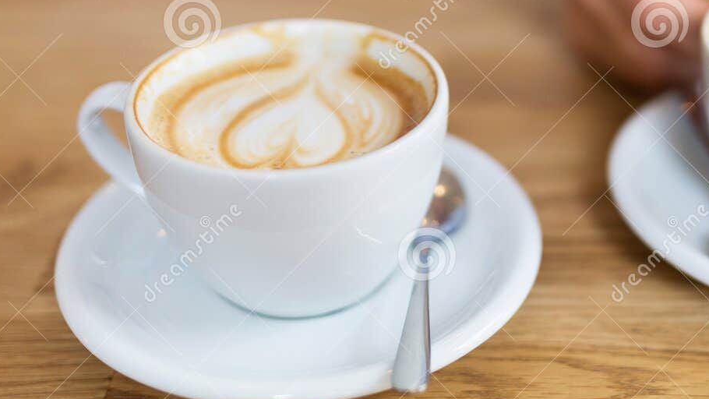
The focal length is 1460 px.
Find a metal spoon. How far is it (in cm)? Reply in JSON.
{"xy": [419, 294], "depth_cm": 46.4}
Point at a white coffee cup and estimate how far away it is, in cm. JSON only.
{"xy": [279, 209], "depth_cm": 45.2}
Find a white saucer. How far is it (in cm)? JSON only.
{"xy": [287, 346], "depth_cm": 47.2}
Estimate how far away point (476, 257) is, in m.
0.506
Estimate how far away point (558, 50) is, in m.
0.681
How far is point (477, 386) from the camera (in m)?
0.476
